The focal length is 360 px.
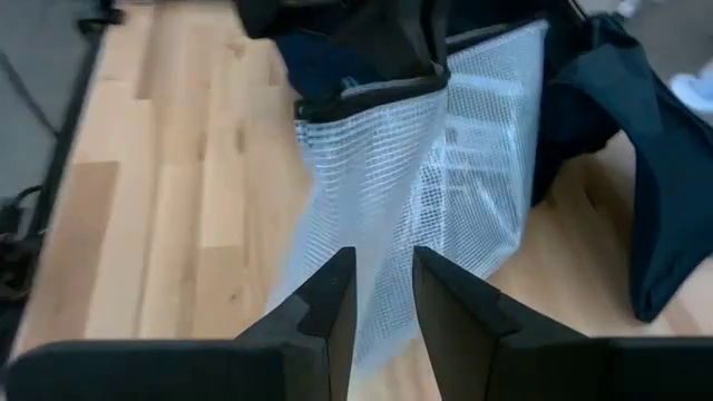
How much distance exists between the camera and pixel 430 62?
0.724 ft

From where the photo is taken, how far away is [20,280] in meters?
0.302

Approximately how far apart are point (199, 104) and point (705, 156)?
57.4 cm

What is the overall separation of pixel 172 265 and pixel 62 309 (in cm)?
9.2

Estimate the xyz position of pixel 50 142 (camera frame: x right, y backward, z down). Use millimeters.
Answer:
(-337, -399, -66)

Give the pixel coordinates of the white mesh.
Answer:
(429, 184)

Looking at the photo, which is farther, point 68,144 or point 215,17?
point 215,17

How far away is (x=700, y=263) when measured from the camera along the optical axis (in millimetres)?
365

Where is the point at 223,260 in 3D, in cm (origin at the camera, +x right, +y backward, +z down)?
(-12.6, -34.8, 5.6)

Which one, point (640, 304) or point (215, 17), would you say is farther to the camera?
point (215, 17)

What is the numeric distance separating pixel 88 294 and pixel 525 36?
442 mm

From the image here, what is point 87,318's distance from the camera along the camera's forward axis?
1.014ft

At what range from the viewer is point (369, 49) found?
0.230 m

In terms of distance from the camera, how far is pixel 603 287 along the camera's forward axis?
0.375 metres

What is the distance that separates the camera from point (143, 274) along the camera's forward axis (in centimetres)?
33.3

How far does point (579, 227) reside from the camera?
409mm

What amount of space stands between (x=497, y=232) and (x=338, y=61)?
236 mm

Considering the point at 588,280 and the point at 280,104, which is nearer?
the point at 588,280
